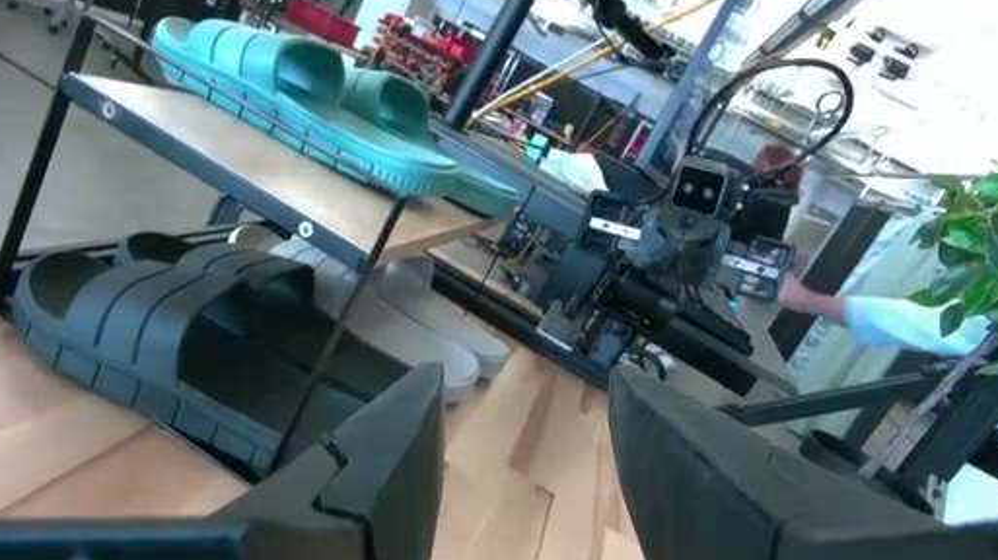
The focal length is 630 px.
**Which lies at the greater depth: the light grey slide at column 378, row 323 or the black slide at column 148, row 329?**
That would be the light grey slide.

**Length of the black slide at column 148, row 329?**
About 18.4 centimetres.

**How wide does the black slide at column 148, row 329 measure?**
Just about 9.4 centimetres.

